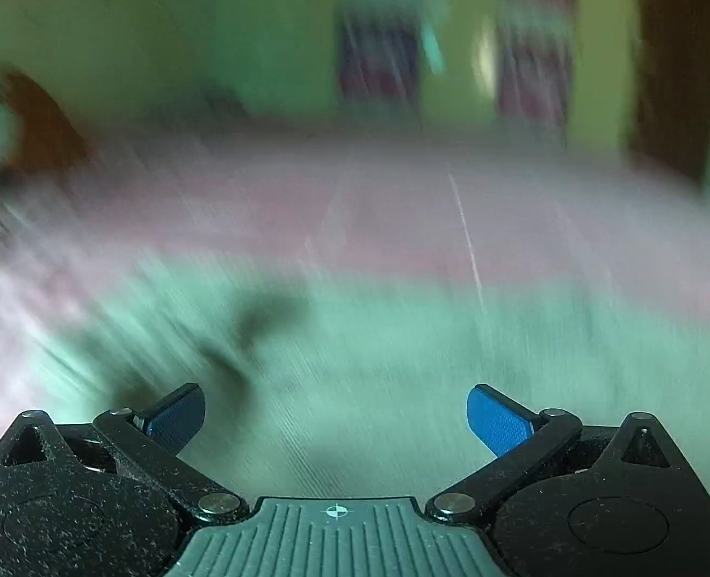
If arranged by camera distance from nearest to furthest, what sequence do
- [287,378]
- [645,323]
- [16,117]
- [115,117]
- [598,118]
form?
[287,378], [645,323], [16,117], [115,117], [598,118]

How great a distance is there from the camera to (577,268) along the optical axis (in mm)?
380

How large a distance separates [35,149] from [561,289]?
28.52 inches

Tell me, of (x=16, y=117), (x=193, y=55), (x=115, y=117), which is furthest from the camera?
(x=193, y=55)

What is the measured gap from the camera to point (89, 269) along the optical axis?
314 millimetres

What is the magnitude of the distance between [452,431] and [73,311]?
274mm

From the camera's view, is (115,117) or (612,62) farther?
(612,62)

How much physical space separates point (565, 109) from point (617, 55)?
43.7cm

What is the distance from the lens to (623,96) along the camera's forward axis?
1451 millimetres

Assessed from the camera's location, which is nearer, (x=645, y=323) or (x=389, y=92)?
(x=645, y=323)

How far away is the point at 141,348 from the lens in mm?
180

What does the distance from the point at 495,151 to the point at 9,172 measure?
103.8cm

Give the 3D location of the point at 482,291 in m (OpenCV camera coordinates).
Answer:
(0.107, 0.003, 0.326)

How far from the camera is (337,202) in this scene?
494mm

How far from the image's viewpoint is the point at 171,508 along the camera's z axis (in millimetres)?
55

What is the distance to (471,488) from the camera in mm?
66

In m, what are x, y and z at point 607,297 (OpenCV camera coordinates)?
(0.233, 0.008, 0.316)

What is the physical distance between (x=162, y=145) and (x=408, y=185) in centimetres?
51.6

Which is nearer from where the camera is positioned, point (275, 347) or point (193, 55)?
point (275, 347)

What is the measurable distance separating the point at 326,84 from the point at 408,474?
5.761ft

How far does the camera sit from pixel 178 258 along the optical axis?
34.5 centimetres

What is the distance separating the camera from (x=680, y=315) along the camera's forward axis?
303mm

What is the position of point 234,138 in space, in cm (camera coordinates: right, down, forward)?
(-27.4, -34.5, 84.6)
